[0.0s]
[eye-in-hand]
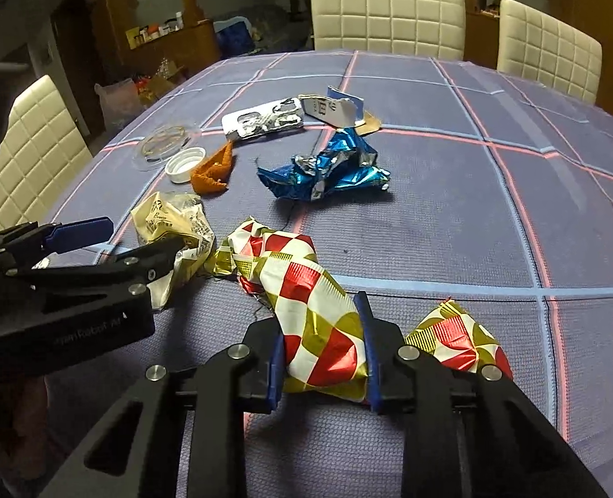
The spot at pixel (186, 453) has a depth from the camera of 9.1 cm.
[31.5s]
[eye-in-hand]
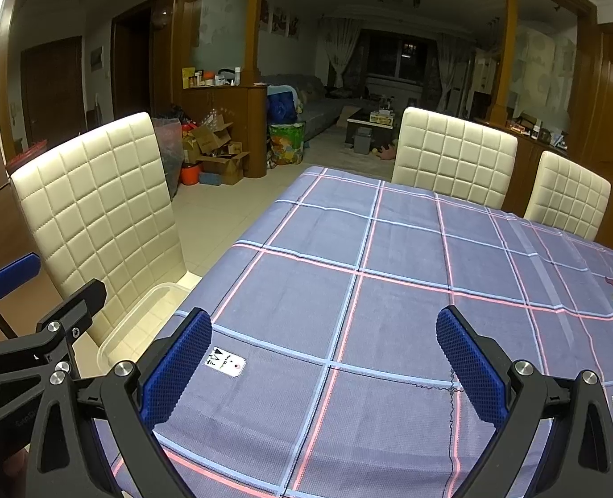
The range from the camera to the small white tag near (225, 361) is 28.7 cm.
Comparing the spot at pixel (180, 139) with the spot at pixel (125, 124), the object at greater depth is the spot at pixel (180, 139).
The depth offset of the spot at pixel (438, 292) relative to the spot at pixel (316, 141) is -316.5 cm.
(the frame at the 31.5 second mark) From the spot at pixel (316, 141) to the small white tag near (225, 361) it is 363.4 cm.
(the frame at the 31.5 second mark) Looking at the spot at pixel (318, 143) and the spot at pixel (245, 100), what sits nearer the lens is the spot at pixel (245, 100).
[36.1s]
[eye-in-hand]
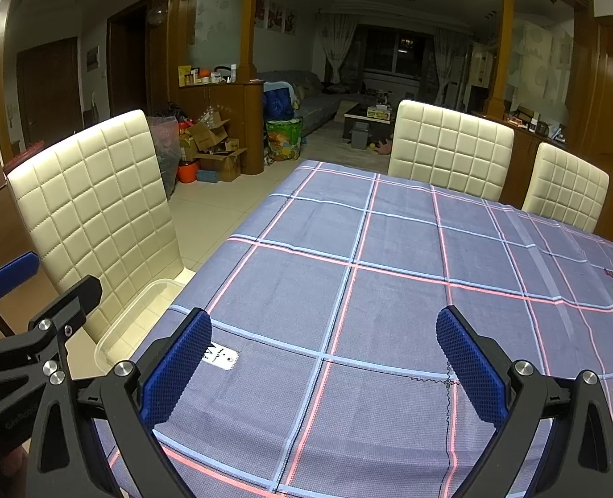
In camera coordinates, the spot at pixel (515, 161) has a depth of 157.7 cm.
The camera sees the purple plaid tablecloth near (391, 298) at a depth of 36.3 cm.
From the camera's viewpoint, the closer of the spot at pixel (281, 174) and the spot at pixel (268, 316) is the spot at pixel (268, 316).
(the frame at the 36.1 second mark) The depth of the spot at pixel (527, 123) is 151.4 cm.
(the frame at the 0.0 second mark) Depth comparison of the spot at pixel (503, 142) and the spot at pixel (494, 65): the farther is the spot at pixel (494, 65).
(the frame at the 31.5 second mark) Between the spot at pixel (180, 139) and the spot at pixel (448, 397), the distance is 246.8 cm.
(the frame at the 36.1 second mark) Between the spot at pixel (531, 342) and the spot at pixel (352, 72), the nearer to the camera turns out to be the spot at pixel (531, 342).
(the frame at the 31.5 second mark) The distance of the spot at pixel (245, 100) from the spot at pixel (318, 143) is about 156.9 cm.
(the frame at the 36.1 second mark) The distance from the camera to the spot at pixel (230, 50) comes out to 204.1 cm.
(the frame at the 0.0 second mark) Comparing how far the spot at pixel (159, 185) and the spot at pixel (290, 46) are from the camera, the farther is the spot at pixel (290, 46).
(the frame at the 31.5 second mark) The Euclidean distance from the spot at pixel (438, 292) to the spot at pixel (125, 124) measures 73.1 cm.
